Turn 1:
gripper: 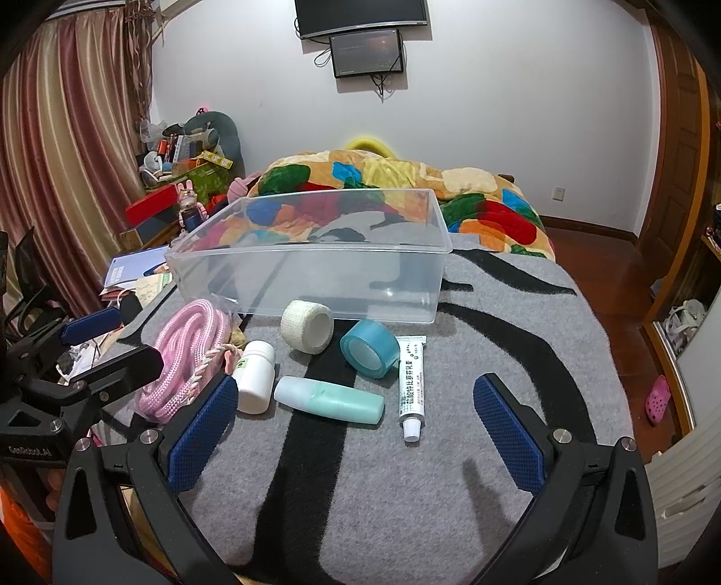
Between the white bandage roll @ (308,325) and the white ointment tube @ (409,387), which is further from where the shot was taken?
The white bandage roll
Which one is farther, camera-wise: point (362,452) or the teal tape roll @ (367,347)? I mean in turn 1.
The teal tape roll @ (367,347)
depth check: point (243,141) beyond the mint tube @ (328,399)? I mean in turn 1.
Yes
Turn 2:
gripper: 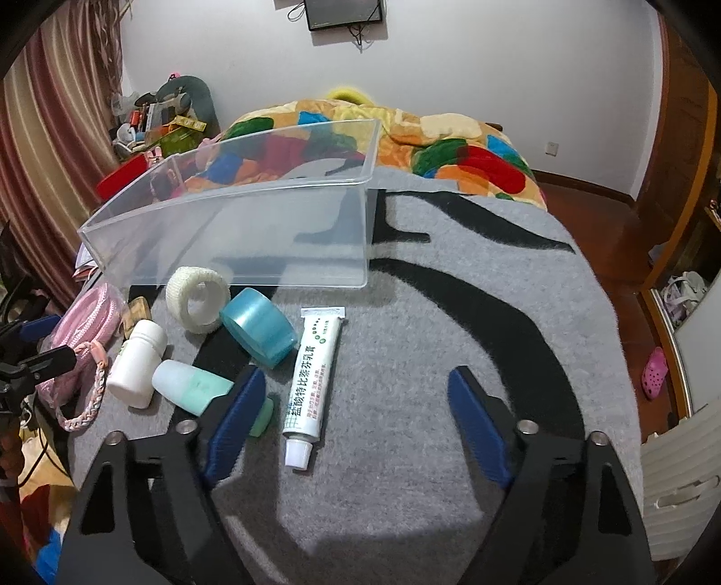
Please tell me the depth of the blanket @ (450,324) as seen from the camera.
14.3 cm
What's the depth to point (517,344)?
12.6 cm
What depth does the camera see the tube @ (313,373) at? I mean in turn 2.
11.8 cm
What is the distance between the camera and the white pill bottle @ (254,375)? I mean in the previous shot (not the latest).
16.6 cm
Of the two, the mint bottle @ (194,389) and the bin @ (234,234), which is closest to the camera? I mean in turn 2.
The mint bottle
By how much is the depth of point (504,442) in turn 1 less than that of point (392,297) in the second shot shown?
8.5 cm
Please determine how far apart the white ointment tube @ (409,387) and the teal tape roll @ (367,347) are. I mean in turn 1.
3.7 cm
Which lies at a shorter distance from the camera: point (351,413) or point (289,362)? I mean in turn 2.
Point (351,413)
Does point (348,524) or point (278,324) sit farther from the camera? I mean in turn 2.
Point (278,324)
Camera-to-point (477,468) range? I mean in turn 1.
12.7 cm
